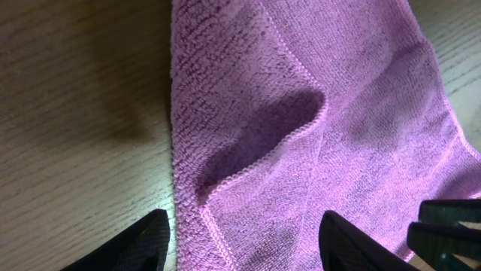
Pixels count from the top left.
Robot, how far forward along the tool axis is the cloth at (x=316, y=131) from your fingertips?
It's 0.049 m.

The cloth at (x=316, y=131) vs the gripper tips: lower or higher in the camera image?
The cloth at (x=316, y=131) is higher in the camera image.

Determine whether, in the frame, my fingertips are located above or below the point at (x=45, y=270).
In the frame, the fingertips are above the point at (x=45, y=270).

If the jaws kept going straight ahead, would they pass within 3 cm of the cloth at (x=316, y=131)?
nope

